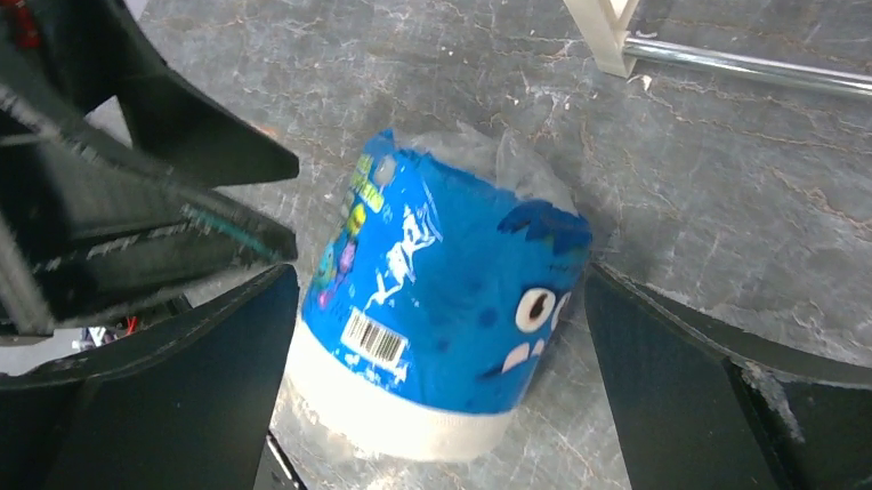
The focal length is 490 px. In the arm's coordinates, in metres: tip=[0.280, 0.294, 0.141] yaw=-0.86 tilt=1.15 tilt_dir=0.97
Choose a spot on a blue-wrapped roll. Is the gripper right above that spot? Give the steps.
Blue-wrapped roll: at (443, 286)
Spot straight below the gripper: (493, 281)
Gap right in the image ≈ -0.015 m
Gap up in the image ≈ -0.003 m
Image right, in the arm's axes = (cos(yaw), sin(yaw)) = (cos(-0.86), sin(-0.86)) = (0.652, -0.758)
Image up, in the arm's axes = (-sin(yaw), cos(yaw)) = (0.758, 0.652)
Move = gap right × image right + gap up × image up = -0.015 × (0.652, -0.758) + (-0.003) × (0.758, 0.652) = (-0.012, 0.009) m
Target = tip + move = (0.280, 0.294) + (-0.012, 0.009) = (0.268, 0.303) m
Distance to move = √((-0.012)² + 0.009²) = 0.015 m
Lined up (within 0.02 m)? 0.015 < 0.02, so yes
